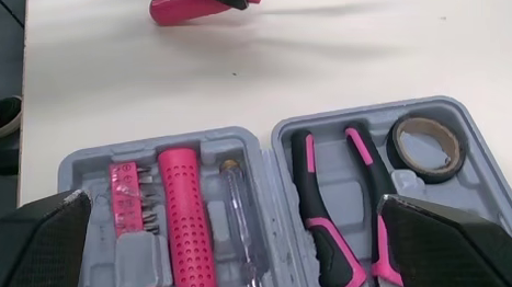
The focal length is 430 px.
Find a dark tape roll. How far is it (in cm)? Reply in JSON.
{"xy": [420, 125], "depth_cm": 25.4}
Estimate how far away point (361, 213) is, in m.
0.234
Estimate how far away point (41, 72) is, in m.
0.313
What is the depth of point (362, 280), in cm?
20.6
